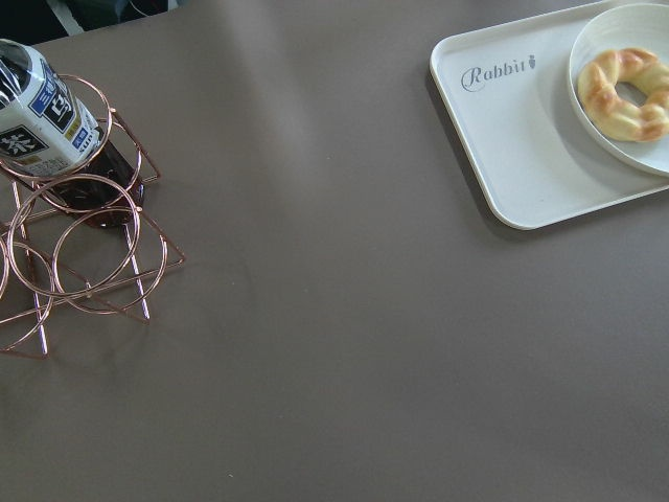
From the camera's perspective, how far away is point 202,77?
1.623 feet

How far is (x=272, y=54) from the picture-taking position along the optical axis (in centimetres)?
50.5

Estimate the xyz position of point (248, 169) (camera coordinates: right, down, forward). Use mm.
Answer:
(-83, -80, 465)

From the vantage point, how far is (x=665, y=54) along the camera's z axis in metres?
0.51

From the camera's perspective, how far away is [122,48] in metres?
0.50

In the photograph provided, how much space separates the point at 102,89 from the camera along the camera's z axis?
48.9 cm

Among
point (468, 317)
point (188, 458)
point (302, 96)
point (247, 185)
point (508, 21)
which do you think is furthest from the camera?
point (508, 21)

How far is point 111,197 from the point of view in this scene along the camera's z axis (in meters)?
0.39

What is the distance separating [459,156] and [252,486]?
34.8 cm

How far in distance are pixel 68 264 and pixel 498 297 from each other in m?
0.38

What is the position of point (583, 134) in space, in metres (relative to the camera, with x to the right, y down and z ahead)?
(0.247, -0.119, 0.482)

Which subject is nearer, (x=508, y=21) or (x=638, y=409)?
(x=638, y=409)

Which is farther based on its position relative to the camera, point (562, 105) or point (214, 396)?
point (562, 105)

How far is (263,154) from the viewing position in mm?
470

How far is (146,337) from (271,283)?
114 mm

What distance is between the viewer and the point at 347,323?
0.42m

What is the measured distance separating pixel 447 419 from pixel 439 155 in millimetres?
245

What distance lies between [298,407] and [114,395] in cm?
15.2

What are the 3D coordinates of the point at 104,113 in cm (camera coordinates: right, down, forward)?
(-22.9, -13.9, 48.2)

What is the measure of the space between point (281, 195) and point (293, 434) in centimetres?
21.2

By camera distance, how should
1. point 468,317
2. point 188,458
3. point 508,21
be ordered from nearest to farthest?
point 188,458, point 468,317, point 508,21

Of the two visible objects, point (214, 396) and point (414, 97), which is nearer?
point (214, 396)

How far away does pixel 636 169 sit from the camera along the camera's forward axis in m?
0.47
